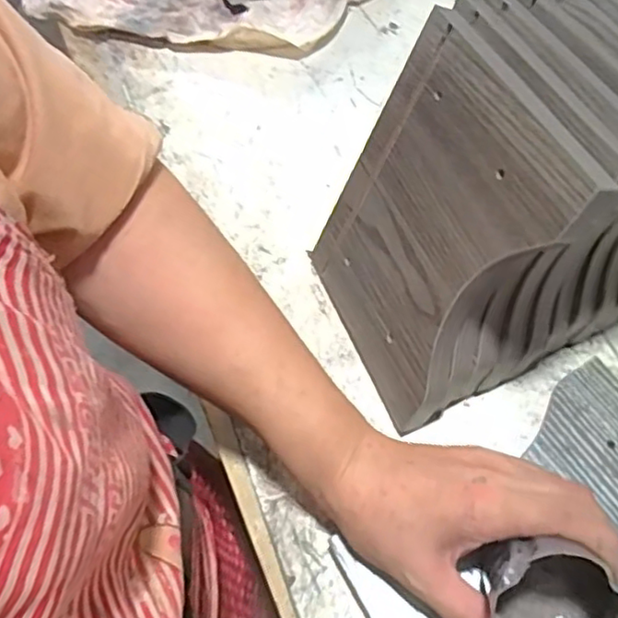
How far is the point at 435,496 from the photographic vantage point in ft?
0.973

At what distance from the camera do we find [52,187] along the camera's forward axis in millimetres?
272

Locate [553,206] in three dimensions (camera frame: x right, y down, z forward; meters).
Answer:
(0.106, -0.045, 0.261)

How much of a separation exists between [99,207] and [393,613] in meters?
0.239

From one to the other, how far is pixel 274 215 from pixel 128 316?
0.640 ft

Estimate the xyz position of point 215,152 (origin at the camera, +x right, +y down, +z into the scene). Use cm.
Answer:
(-7.4, -13.0, 53.4)

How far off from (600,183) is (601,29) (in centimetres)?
11.3

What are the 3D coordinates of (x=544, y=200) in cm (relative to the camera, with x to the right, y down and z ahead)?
(10.4, -4.8, 26.5)

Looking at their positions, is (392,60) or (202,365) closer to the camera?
(202,365)

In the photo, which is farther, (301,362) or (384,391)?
(384,391)

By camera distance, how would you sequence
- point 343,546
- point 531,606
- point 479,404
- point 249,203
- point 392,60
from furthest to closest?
1. point 392,60
2. point 249,203
3. point 479,404
4. point 343,546
5. point 531,606

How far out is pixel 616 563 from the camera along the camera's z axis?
26.2cm

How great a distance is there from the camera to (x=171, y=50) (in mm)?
609

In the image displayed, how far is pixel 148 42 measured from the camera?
61.5 cm

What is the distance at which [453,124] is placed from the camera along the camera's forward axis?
31.3cm

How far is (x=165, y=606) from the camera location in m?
0.253

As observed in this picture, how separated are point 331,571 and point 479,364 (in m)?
0.138

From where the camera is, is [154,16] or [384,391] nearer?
[384,391]

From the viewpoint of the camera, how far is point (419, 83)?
1.093 feet

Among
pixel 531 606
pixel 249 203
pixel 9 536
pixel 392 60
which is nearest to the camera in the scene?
pixel 9 536

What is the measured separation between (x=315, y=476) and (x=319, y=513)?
0.051 m

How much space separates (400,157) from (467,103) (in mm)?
62

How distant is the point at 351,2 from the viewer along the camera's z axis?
616mm
